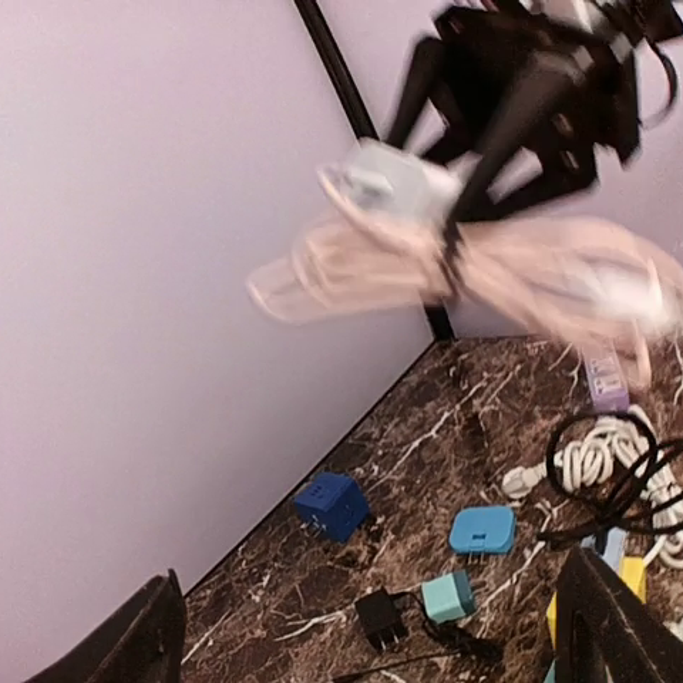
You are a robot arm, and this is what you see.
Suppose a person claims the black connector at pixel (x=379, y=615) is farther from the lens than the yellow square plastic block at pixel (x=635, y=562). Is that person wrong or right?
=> right
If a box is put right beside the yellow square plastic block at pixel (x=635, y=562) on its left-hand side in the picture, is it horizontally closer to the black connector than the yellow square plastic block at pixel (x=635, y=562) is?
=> yes
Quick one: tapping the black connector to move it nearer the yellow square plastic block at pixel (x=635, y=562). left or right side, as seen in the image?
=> left
